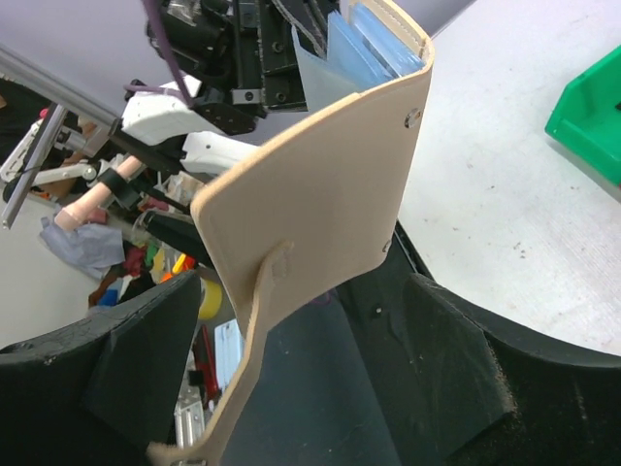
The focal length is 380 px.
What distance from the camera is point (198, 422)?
74.7 cm

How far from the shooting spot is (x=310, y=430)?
59.6cm

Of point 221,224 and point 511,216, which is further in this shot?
point 511,216

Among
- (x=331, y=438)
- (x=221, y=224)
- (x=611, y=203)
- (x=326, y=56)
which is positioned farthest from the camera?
(x=331, y=438)

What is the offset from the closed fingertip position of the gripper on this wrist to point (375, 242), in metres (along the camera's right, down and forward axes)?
(0.034, -0.014, 0.028)

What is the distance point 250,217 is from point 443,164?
22.37 inches

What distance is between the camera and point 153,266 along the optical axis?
2.482 m

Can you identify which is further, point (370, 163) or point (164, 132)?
point (164, 132)

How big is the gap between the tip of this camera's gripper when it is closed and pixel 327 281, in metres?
0.029

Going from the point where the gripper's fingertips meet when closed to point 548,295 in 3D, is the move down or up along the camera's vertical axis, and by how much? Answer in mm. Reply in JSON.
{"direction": "down", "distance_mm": 59}

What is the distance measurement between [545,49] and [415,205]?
30.6 cm

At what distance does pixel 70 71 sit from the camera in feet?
2.097

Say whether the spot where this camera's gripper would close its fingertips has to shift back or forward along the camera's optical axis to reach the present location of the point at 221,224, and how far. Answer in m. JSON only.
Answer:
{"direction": "back", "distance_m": 0.045}

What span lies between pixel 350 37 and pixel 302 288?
0.354 feet

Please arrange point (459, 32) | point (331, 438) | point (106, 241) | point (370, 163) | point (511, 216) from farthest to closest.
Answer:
point (106, 241) → point (459, 32) → point (331, 438) → point (511, 216) → point (370, 163)

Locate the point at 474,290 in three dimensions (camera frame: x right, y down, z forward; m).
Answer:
(0.227, 0.081, 0.518)

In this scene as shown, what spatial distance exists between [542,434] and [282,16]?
245mm

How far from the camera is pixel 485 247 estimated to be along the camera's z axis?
1.742 ft

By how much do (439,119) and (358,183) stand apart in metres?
0.586

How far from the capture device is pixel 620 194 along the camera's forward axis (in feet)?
1.489

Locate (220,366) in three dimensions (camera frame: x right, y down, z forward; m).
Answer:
(-0.166, 0.256, 0.723)

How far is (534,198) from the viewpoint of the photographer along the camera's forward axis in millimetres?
513

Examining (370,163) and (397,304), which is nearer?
(370,163)

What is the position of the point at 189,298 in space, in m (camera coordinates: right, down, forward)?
(-0.042, 0.024, 0.134)

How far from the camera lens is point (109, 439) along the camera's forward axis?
0.080 meters

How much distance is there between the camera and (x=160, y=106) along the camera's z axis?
17.89 inches

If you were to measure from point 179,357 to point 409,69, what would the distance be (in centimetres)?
12.3
